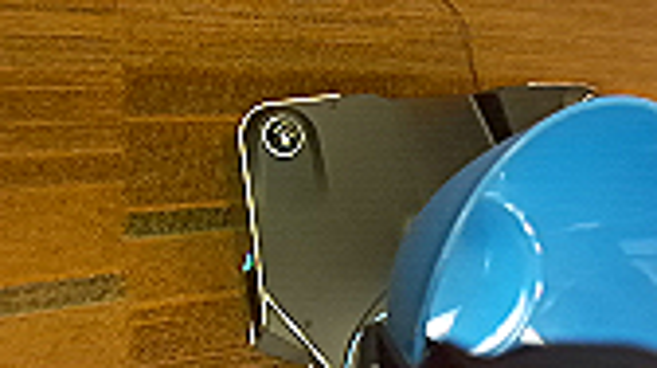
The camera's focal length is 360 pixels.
what is distance of point (1, 135) to the camera
Answer:
0.646 meters
Order point (572, 330) and point (84, 244) by distance to the camera: which is closest?
Answer:
point (572, 330)
Compared with point (369, 84), is point (549, 60) farther from the camera?
Answer:
yep
Estimate the distance that separates point (369, 84) and point (84, 244).
Answer:
0.681 meters
